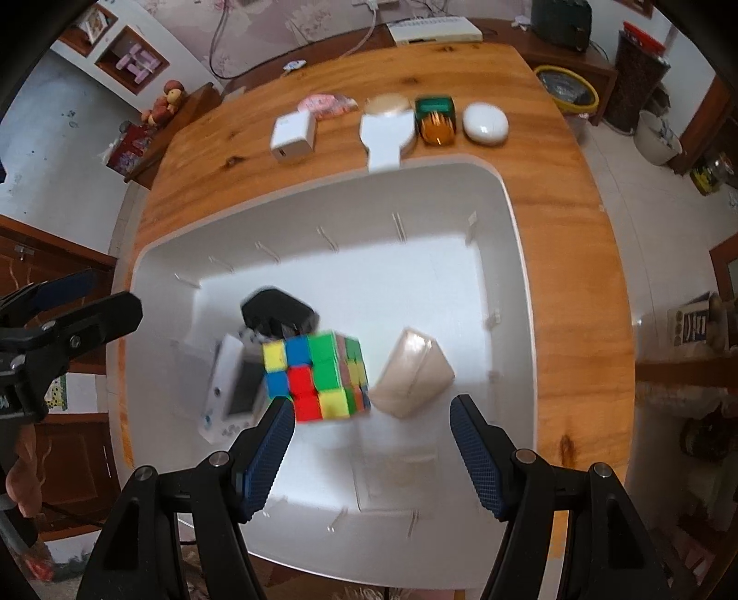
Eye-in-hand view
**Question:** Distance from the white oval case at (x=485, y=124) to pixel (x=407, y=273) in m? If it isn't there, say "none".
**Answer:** 0.17 m

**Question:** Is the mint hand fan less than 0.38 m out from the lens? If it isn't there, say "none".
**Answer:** none

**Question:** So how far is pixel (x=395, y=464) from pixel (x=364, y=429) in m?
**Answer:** 0.04 m

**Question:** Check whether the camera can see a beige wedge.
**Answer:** Yes

